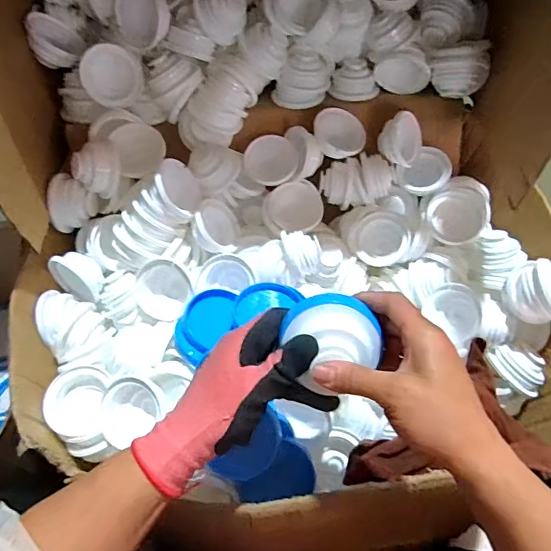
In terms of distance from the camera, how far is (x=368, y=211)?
60.1cm

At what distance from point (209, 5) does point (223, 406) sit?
18.66 inches

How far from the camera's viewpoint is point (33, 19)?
0.544 m

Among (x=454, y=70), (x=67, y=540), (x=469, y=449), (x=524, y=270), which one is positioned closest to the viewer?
(x=469, y=449)

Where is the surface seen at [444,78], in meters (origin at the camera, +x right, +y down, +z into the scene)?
(0.222, -0.258, 0.576)

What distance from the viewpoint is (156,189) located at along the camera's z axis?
1.673ft

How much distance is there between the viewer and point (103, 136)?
22.03 inches

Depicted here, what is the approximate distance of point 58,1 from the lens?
58.5 cm

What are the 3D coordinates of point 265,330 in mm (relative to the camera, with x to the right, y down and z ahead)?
(-8, 43, 338)

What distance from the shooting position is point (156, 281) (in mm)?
525

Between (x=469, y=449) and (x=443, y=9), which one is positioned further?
(x=443, y=9)

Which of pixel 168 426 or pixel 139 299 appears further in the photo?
pixel 139 299

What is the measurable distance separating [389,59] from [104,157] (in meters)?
0.391

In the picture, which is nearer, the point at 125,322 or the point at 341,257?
the point at 125,322

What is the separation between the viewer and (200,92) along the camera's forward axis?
56.0cm

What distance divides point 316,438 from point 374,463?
0.215 feet

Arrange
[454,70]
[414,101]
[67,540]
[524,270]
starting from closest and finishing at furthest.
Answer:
[67,540] → [524,270] → [454,70] → [414,101]

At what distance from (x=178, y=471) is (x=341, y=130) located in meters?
0.479

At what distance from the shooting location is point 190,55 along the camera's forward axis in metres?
0.566

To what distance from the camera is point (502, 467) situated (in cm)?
25.1

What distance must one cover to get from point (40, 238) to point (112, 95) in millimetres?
210

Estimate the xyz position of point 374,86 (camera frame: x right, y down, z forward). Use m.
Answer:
(0.141, -0.270, 0.629)

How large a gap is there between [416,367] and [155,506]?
7.90 inches
